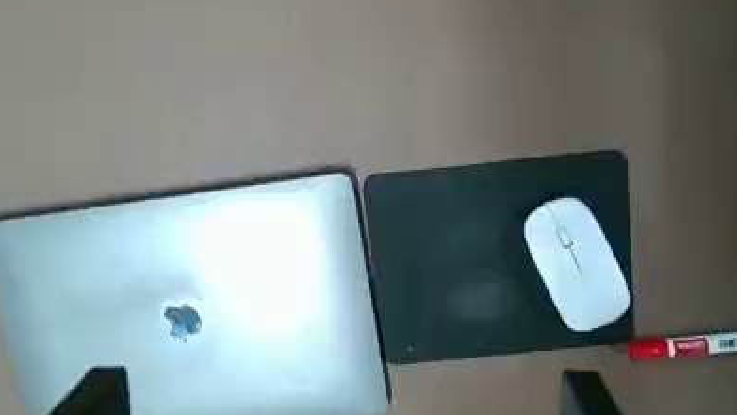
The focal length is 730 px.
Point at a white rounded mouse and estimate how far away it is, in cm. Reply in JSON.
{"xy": [564, 236], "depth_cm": 56.2}
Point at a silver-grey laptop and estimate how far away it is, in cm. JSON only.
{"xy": [229, 293], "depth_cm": 58.5}
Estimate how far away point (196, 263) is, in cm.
58.1
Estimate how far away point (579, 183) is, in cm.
57.2
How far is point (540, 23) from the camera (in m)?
0.554
